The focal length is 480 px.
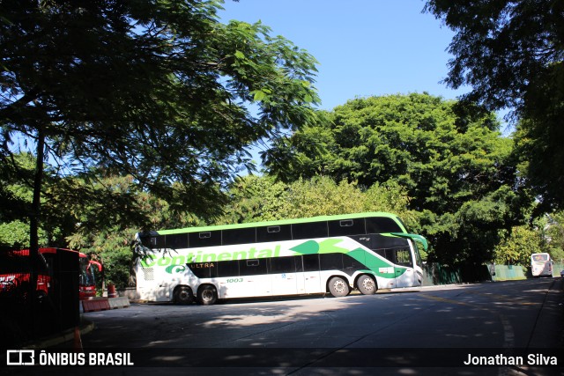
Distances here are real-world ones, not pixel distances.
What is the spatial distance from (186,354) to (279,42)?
250 inches

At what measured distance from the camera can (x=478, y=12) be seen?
912cm

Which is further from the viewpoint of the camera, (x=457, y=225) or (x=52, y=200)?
(x=457, y=225)

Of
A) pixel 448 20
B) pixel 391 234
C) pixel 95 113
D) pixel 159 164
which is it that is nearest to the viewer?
pixel 95 113

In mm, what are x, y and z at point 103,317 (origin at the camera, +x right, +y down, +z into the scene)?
(-6808, 4942, 18250)

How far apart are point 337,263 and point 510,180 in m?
18.7

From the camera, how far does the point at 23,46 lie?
7293mm

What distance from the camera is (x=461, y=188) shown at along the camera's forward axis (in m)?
36.0

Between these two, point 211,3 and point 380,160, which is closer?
point 211,3

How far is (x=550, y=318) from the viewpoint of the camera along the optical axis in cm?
1114

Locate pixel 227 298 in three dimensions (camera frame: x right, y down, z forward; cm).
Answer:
(-288, 586, 2544)

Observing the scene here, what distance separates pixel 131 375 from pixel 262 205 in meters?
28.6

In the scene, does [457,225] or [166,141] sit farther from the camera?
[457,225]

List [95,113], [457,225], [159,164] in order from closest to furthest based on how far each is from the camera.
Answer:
[95,113]
[159,164]
[457,225]

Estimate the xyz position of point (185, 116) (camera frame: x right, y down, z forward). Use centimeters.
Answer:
(-226, -167, 1119)

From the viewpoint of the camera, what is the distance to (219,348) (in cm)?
884

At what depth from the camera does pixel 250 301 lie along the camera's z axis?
89.5 feet

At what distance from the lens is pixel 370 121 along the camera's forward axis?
3772cm

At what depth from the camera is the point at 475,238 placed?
124ft

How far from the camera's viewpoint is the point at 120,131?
409 inches

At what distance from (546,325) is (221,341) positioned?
22.2 ft

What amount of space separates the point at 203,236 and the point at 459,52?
17.8 metres

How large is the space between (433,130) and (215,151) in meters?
28.8
